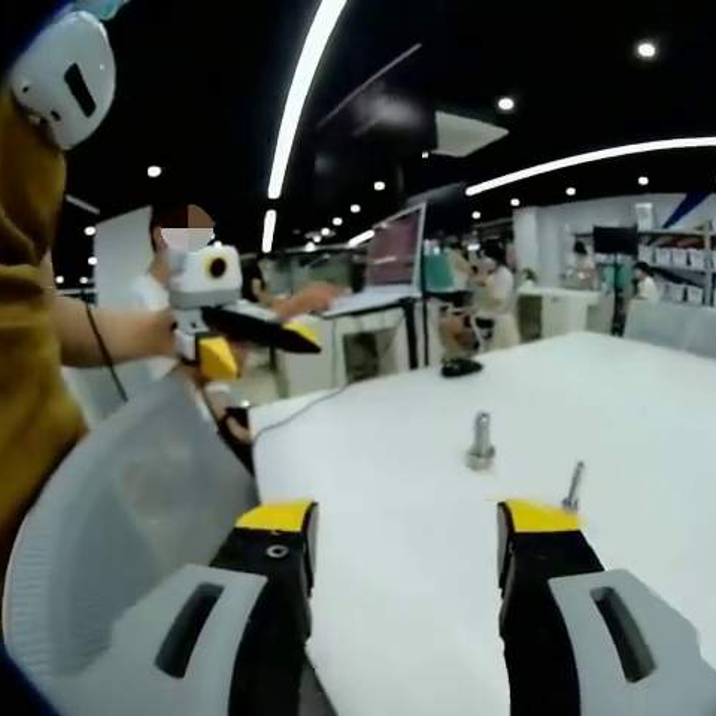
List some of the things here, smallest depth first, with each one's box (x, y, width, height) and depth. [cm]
1. silver metal bolt: [562, 461, 23, 52]; 25.6 cm
2. silver metal bolt: [467, 412, 28, 58]; 35.8 cm
3. black computer mouse: [440, 358, 43, 21]; 69.8 cm
4. computer monitor: [364, 204, 61, 84]; 92.5 cm
5. white desk: [518, 285, 95, 54]; 277.9 cm

